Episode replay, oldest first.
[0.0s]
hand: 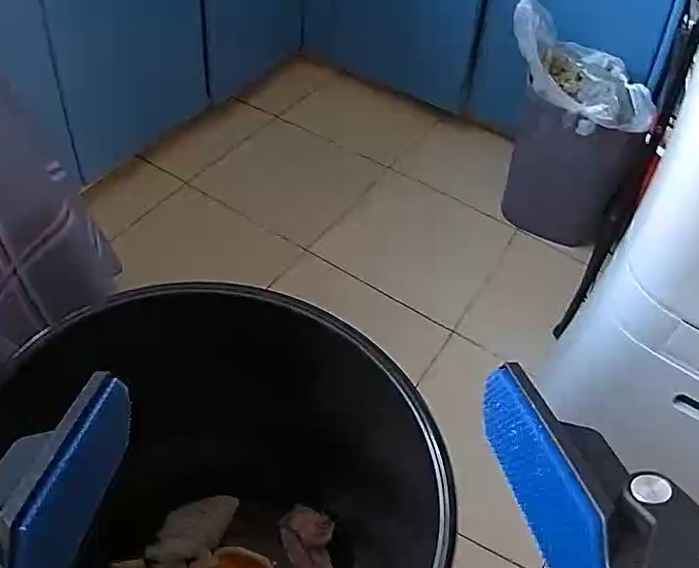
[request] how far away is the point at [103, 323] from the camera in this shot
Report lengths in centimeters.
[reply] Maybe 27 cm.
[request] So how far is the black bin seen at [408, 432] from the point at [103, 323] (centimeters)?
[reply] The distance is about 16 cm.
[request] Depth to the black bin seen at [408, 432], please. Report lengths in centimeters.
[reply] It's roughly 26 cm from the lens.
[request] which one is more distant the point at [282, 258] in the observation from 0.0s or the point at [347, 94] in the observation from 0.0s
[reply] The point at [347, 94] in the observation from 0.0s.
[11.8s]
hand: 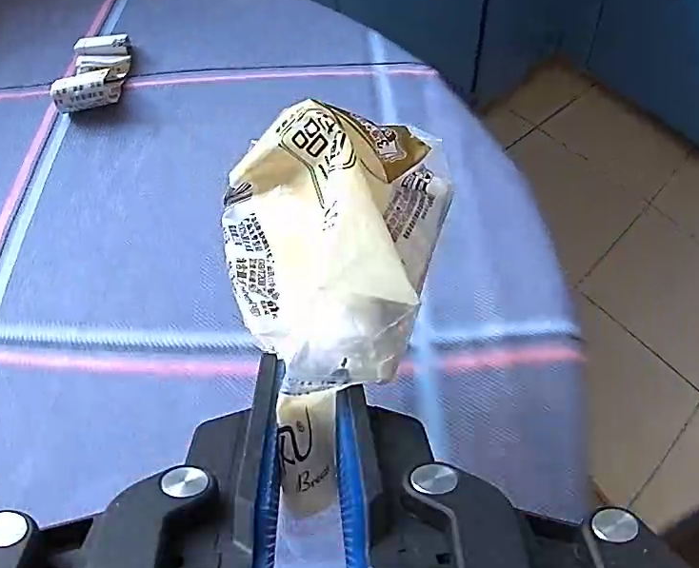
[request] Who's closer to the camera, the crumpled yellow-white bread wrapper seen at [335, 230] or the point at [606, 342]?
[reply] It looks like the crumpled yellow-white bread wrapper seen at [335, 230] is nearer.
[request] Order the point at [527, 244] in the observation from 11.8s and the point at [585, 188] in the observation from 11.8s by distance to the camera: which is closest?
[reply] It looks like the point at [527, 244] in the observation from 11.8s is nearer.
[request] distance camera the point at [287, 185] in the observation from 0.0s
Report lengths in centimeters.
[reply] 114 cm or so.
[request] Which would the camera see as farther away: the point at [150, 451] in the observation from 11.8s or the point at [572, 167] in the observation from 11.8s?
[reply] The point at [572, 167] in the observation from 11.8s, I'd say.
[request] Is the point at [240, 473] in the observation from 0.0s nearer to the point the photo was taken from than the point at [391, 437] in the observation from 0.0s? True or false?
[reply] false
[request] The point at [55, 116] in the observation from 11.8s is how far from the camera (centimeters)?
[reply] Close to 26 cm.
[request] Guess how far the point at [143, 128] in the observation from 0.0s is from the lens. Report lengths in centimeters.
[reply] Roughly 109 cm from the viewpoint.
